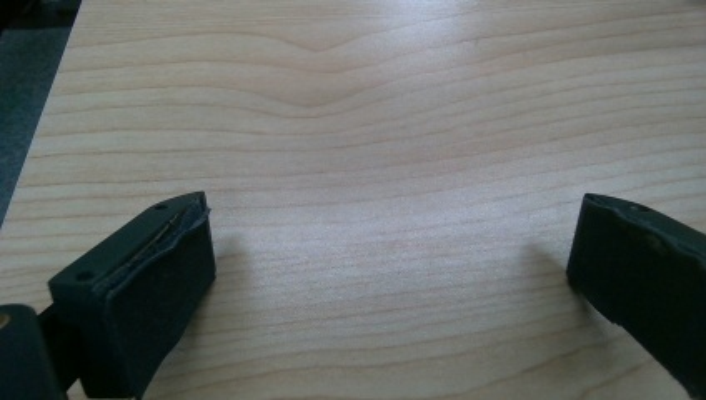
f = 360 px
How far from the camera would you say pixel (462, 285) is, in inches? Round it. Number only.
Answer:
4
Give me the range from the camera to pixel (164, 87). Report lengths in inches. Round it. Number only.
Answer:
5
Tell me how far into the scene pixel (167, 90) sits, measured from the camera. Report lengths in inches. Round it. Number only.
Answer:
5
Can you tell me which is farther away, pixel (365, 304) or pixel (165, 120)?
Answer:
pixel (165, 120)
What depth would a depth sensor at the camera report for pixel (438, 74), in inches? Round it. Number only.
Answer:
5
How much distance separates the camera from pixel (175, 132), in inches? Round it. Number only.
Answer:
5
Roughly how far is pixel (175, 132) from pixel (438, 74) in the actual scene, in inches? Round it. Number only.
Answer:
3
